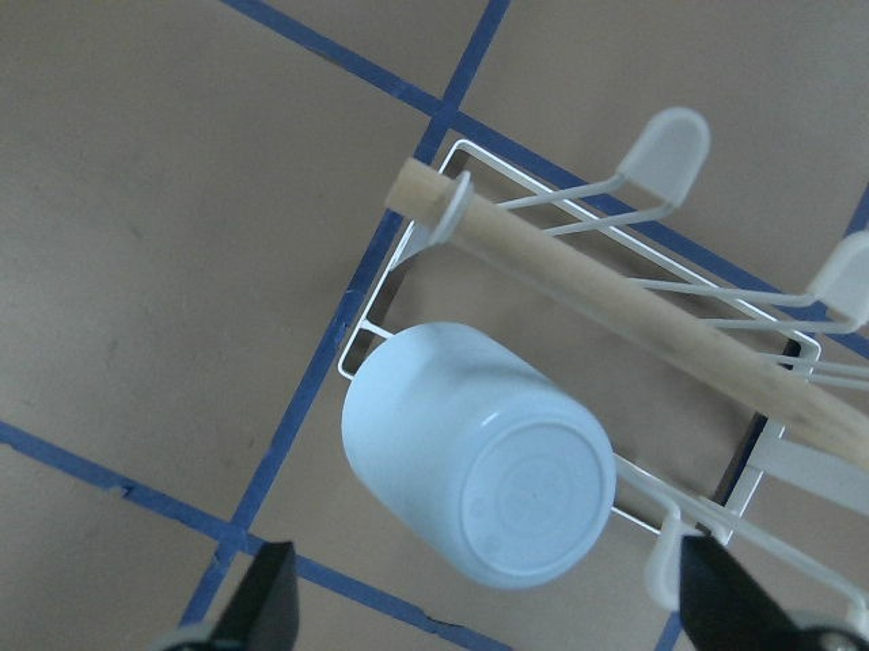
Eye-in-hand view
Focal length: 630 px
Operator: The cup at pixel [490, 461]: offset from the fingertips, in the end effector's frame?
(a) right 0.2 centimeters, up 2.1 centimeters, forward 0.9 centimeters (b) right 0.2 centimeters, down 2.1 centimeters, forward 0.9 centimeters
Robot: a
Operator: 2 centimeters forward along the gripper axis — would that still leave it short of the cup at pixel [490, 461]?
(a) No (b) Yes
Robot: a
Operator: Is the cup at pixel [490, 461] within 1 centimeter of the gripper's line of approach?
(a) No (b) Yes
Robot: a
